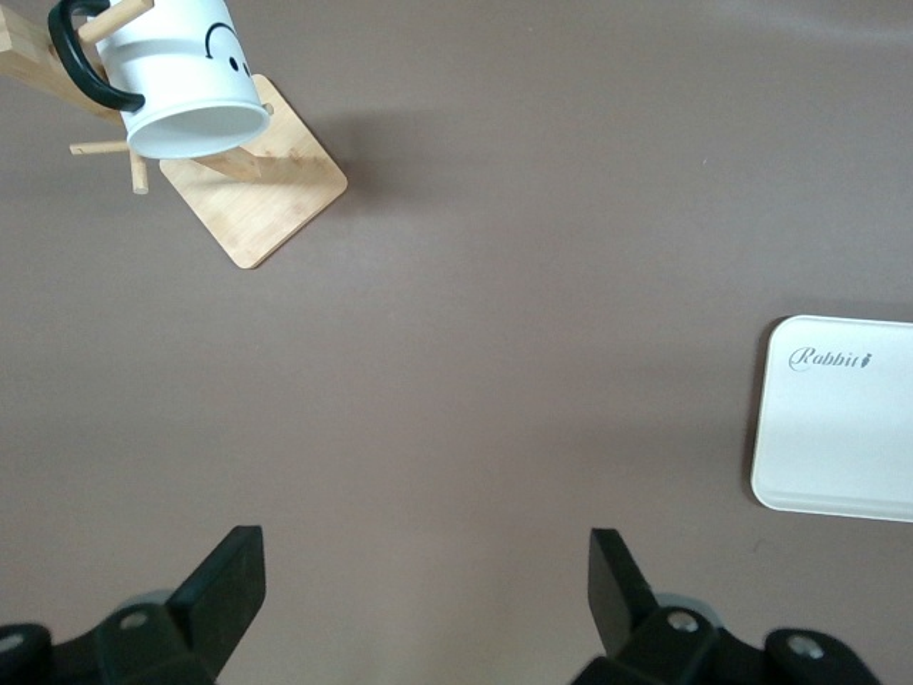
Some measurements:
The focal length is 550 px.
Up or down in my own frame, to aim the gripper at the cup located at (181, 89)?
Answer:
Up
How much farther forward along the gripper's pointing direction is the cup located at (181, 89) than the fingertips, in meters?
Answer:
0.186 m
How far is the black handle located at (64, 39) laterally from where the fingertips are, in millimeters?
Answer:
Left: 208 mm
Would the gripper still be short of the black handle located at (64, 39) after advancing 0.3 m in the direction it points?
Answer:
No
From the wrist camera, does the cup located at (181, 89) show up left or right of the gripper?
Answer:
Left
